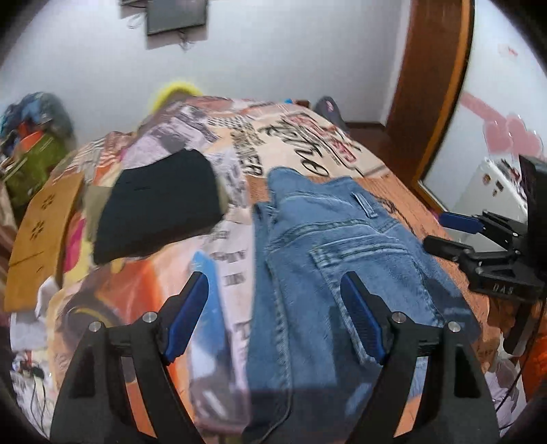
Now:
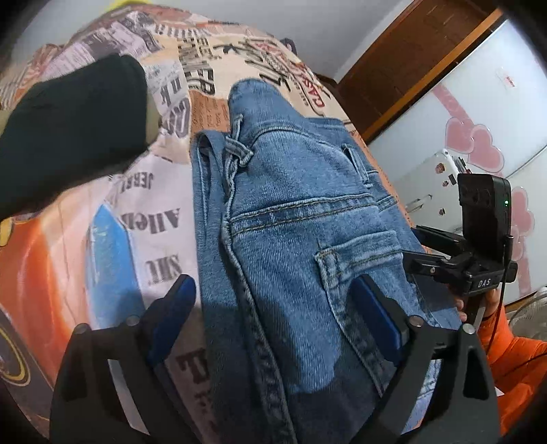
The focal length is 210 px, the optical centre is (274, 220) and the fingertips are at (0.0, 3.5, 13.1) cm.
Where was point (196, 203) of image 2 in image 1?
[255, 244]
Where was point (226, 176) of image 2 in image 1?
[268, 226]
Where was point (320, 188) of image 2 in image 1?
[313, 219]
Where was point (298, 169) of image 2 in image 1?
[300, 213]
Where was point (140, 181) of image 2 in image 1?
[221, 236]
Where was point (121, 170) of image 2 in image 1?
[208, 231]
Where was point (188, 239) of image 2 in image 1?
[250, 264]
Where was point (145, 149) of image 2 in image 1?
[221, 217]
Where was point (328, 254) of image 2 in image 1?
[317, 249]
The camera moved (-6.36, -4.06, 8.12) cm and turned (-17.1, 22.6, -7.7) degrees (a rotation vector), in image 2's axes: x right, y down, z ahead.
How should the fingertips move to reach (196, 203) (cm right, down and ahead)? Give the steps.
Match in image 1: (255, 244)
Lens distortion: too large to triangulate
Depth: about 14.8 cm
Right of the camera: about -5.8 cm
Down from the camera: about -1.3 cm
From the fingertips = (right, down, depth) - fingertips = (-5.8, -1.3, 14.8) - (0.0, 3.5, 13.1) = (-5.8, -4.8, 1.7) cm
Between the fingers? no
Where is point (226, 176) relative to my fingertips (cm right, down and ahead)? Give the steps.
Match in image 1: (268, 226)
Lens distortion: small
With the camera's turn undone = (268, 226) rotated by (17.1, -22.6, 7.7) degrees = (181, 151)
Shift in x = 181 - 226 = -45 px
Pixels from centre = 181 - 274 = -93 px
Depth = (focal length * move right - pixels from centre * move ahead) / shift = (210 * (-6.36) - (-93) * 8.12) / (-45) = (-1335.6 - (-755.16)) / (-45) = -580.44 / (-45) = 12.9 cm
Right of the camera = (x - centre x) * depth / focal length = (226 - 274) * 12.9 / 210 = -2.9 cm
Down from the camera = (y - centre y) * depth / focal length = (176 - 220) * 12.9 / 210 = -2.7 cm
From the fingertips = (right, down, depth) - fingertips = (-2.9, -2.7, 12.9) - (0.0, 3.5, 13.1) = (-2.9, -6.2, -0.2) cm
Between the fingers? no
